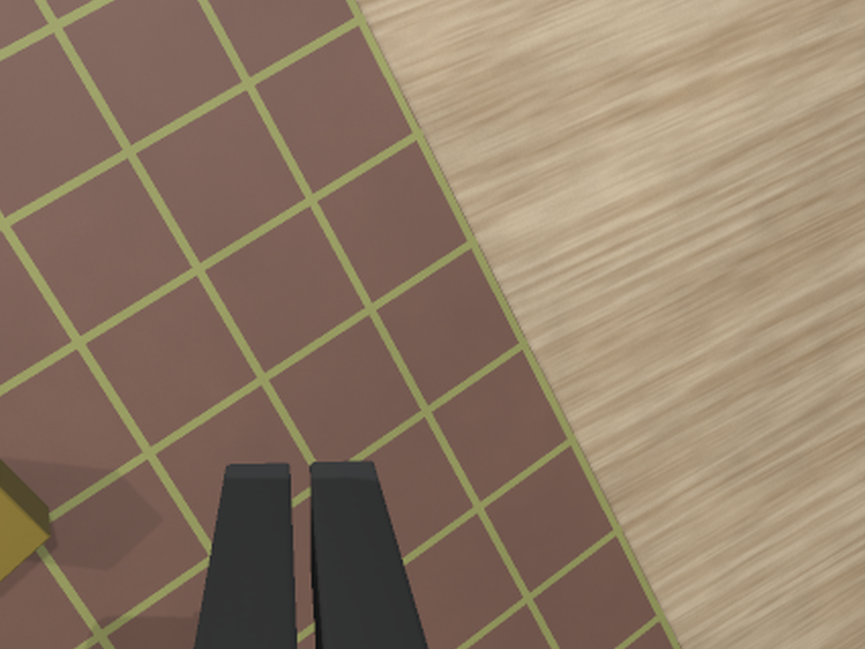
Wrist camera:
Input: Relative to the hand, does the spot at pixel (78, 633) fall on the left or right? Answer in a sentence.
Output: Relative to the end effector, the spot at pixel (78, 633) falls on the left.
Input: vertical offset of the spot at pixel (78, 633) from the tool axis in the end effector's frame? Answer in a sentence.
Output: The tool-frame vertical offset from the gripper line to the spot at pixel (78, 633) comes out to 17.0 cm down.
Input: Along the gripper's pointing direction, would the spot at pixel (78, 633) lie beyond a 9.4 cm advance? Answer yes or no.
Output: yes
